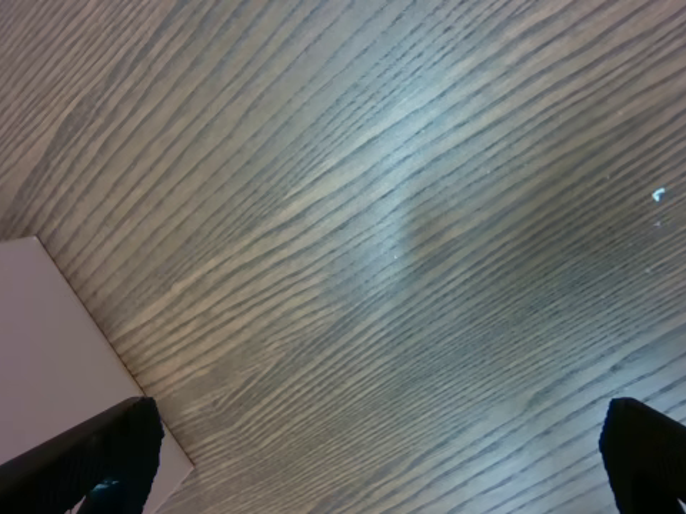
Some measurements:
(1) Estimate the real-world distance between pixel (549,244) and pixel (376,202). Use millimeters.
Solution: 91 millimetres
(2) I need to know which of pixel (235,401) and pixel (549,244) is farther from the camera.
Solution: Pixel (235,401)
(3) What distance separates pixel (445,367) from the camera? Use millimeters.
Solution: 255 millimetres
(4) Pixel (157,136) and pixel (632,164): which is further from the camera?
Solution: Pixel (157,136)
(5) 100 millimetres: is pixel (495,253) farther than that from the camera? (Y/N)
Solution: Y
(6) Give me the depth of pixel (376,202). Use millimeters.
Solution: 246 millimetres
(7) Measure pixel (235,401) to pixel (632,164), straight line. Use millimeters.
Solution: 260 millimetres
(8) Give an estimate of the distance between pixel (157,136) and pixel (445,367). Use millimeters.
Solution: 210 millimetres
